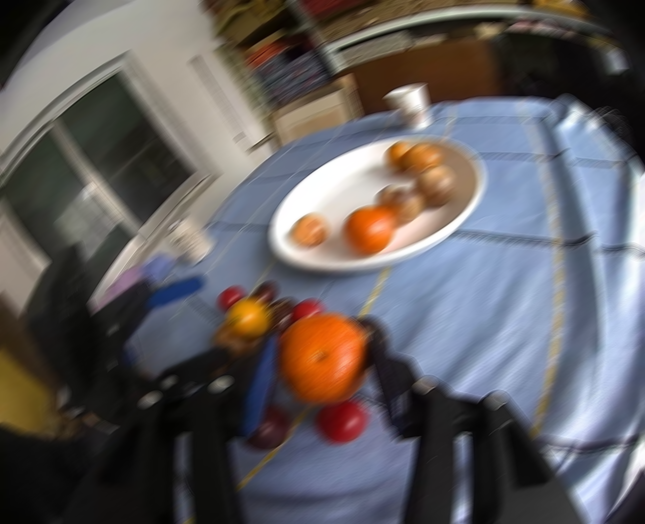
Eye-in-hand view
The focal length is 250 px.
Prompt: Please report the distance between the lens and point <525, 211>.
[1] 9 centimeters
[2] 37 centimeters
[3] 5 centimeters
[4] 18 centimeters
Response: 4

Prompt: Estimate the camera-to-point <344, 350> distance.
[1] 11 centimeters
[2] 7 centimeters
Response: 1

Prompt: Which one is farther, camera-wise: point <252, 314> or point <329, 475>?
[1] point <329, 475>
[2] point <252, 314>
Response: 2

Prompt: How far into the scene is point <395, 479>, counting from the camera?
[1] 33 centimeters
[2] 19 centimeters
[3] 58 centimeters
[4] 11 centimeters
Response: 4

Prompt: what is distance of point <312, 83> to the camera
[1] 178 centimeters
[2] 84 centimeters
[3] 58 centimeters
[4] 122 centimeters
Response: 4

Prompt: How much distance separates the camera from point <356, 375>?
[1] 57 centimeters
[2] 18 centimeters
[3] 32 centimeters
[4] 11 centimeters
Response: 4

